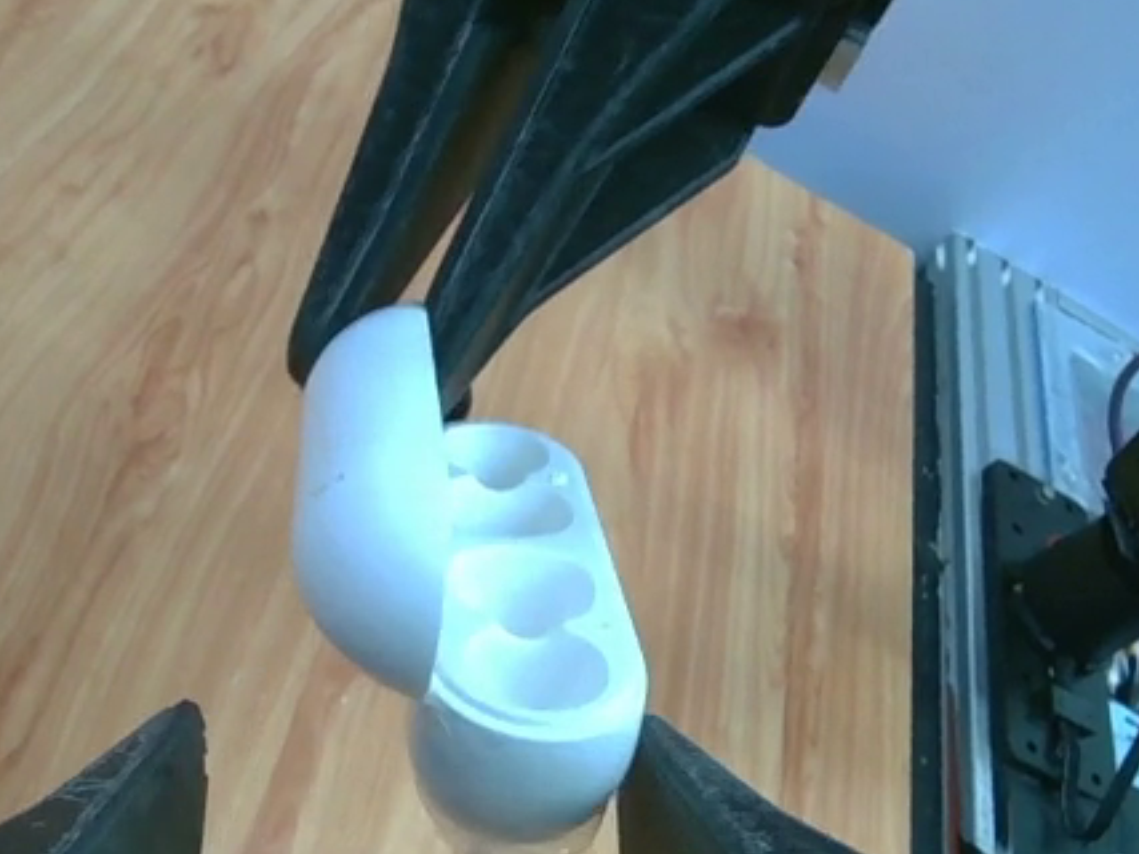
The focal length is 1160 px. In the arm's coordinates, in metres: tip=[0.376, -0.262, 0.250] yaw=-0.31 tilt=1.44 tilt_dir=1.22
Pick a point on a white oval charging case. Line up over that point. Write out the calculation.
White oval charging case: pixel (545, 721)
Where the gripper would land: (410, 733)
Error right in the image ≈ 0.000 m
Error up in the image ≈ -0.015 m
Image right, in the arm's axes = (cos(yaw), sin(yaw)) = (cos(-0.31), sin(-0.31)) = (0.952, -0.305)
Image up, in the arm's axes = (-sin(yaw), cos(yaw)) = (0.305, 0.952)
Move = error right * image right + error up * image up = 0.000 * (0.952, -0.305) + (-0.015) * (0.305, 0.952) = (-0.005, -0.014) m
New position = tip + move = (0.376, -0.262) + (-0.005, -0.014) = (0.371, -0.276) m
Distance to move = sqrt((-0.005)^2 + (-0.014)^2) = 0.015 m
Lined up before moving (within 0.02 m)? 0.015 < 0.02, so yes
